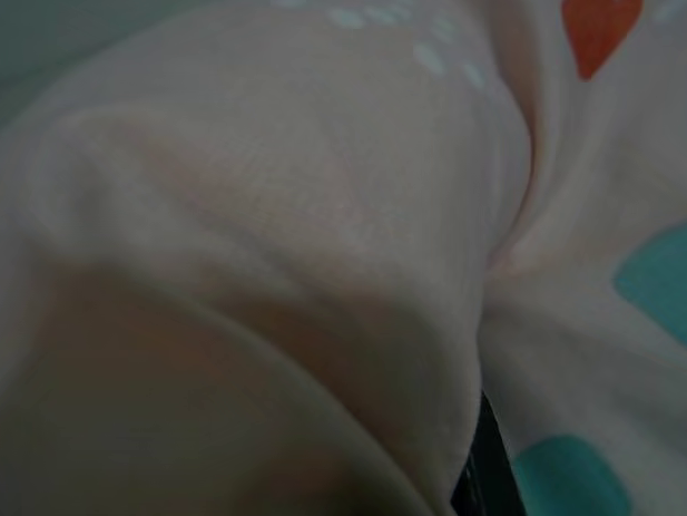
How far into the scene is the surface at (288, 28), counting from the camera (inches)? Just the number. 2.9
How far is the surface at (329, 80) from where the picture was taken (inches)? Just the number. 2.7
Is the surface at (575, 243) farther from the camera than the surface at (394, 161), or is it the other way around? surface at (575, 243)
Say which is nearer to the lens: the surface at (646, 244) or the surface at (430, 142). surface at (430, 142)
